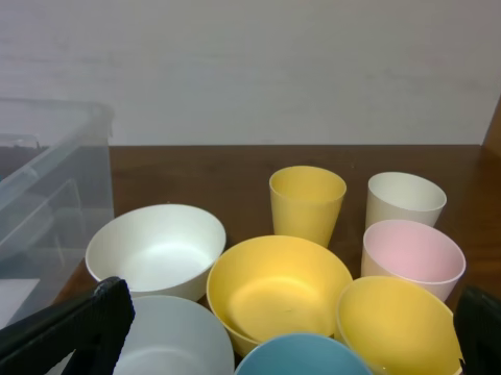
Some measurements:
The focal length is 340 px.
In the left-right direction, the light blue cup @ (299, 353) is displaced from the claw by 0.6 cm to the right.
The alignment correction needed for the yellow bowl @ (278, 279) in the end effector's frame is 1.1 cm to the left and 15.1 cm down.
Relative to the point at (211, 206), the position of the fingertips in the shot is lower.
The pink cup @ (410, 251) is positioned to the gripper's right.
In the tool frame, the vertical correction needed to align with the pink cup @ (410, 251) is 11.0 cm down.
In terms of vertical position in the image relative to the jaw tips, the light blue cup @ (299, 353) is further down.
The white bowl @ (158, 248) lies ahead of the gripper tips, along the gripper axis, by 22.4 cm.
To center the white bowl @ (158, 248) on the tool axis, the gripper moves 13.8 cm to the left and 13.6 cm down.
